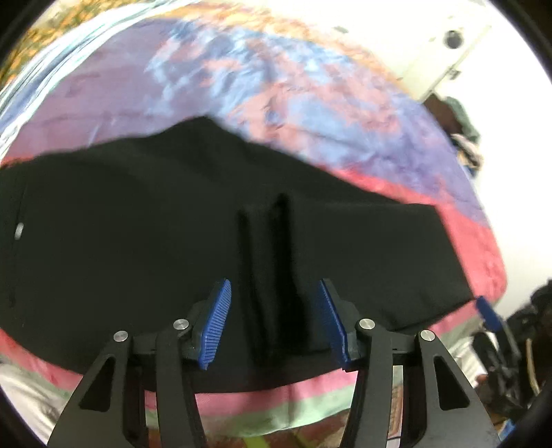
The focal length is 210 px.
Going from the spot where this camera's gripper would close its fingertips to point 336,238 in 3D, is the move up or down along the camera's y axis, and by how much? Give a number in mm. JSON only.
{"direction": "up", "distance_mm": 25}

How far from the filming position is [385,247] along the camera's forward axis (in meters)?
0.205

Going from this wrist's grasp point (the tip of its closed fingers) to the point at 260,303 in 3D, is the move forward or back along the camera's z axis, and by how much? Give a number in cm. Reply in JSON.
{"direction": "forward", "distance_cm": 2.4}

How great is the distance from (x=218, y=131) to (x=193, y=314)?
18.2 centimetres

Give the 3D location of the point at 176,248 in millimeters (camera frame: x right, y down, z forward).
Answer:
(-75, 16, 153)

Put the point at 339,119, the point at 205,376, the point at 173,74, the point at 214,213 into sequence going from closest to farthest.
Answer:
the point at 205,376
the point at 214,213
the point at 173,74
the point at 339,119

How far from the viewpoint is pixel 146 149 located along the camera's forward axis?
17.5cm

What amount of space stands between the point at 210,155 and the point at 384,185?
0.262 m

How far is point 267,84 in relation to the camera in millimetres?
322

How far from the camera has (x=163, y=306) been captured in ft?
0.428

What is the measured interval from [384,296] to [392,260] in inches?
1.72

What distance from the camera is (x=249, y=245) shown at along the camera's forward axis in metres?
0.175

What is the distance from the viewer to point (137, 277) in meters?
0.132

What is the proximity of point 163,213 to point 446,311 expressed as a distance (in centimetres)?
34.6

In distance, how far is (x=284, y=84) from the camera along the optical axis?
338 millimetres

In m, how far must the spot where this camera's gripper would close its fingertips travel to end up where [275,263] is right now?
0.044

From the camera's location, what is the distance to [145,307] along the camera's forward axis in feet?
0.410

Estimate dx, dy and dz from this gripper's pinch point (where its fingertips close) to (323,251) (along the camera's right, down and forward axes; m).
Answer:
(0.044, -0.014, 0.053)

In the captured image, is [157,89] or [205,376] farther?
[157,89]

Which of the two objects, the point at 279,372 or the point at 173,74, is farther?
the point at 173,74

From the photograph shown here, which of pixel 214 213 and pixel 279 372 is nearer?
pixel 279 372

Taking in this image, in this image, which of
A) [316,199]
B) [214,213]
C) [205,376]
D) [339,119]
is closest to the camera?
[205,376]

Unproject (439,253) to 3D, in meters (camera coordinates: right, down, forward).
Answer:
(0.238, 0.036, 0.235)

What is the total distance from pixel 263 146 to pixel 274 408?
251mm

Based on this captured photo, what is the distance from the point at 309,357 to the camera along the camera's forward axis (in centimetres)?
14.4

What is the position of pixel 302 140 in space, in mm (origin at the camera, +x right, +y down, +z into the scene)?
(42, -125, 284)

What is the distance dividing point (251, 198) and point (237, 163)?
4.2 cm
